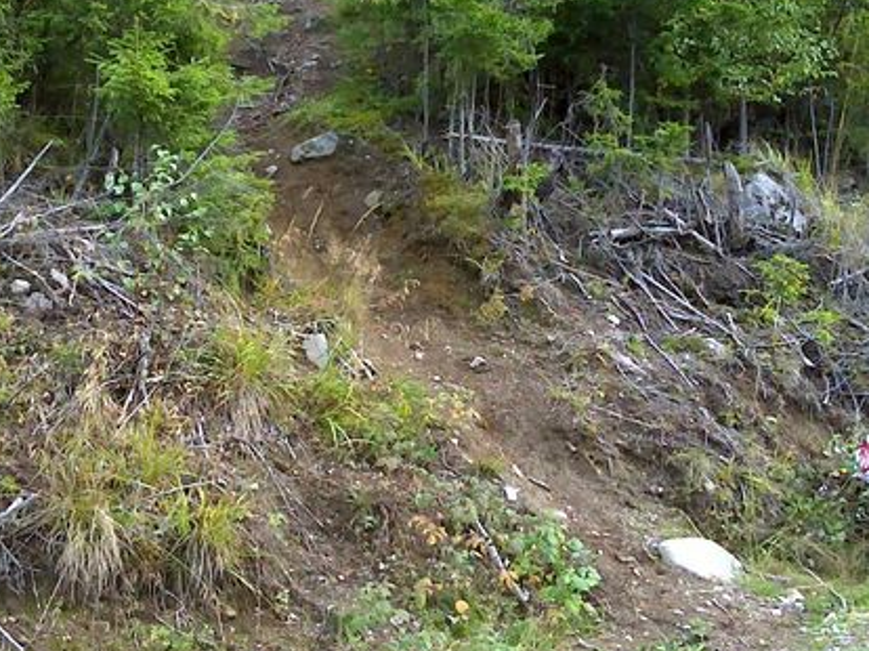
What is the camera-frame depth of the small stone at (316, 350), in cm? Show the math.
Opposite edges: (318, 332), (318, 369)
Actual size across the view ~ 20.1 cm
Size in the image = 369 - 332 = 37 px
Focal length ~ 1210 px
Distance from the camera = focal length * actual size / size in the image = 1210 * 20.1 / 37 = 657.3 cm
